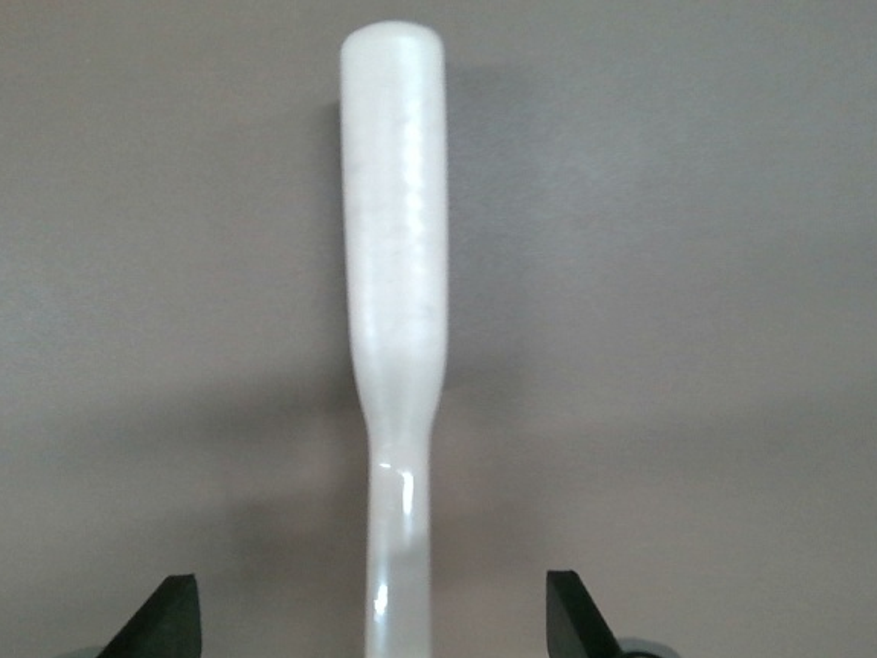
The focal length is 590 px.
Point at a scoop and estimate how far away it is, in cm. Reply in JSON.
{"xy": [394, 90], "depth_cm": 19.7}
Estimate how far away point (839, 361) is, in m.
0.268
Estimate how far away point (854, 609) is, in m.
0.284
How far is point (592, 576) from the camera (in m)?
0.284
